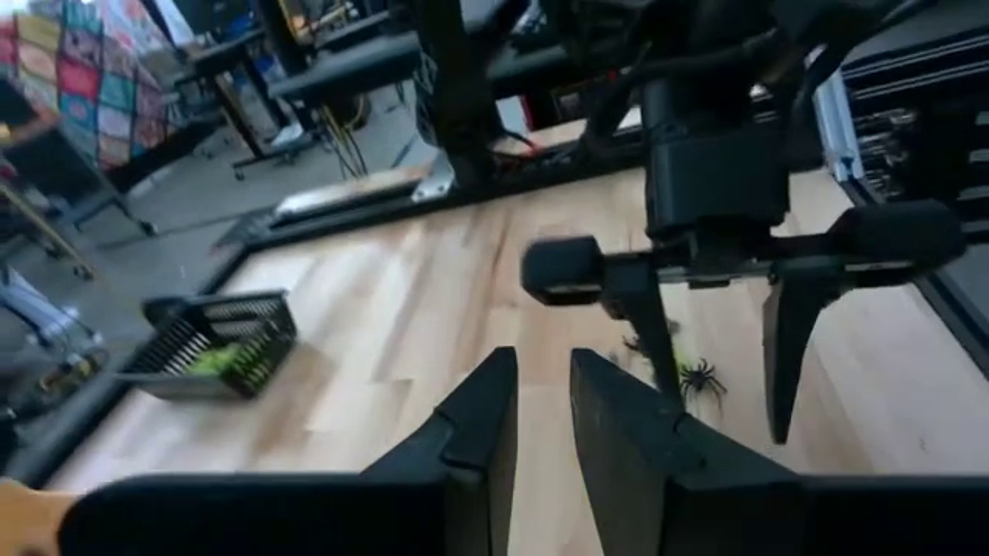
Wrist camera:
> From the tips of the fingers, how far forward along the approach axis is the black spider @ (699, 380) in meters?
0.182
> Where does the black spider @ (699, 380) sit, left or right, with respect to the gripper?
right
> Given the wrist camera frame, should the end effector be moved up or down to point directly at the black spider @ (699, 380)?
down
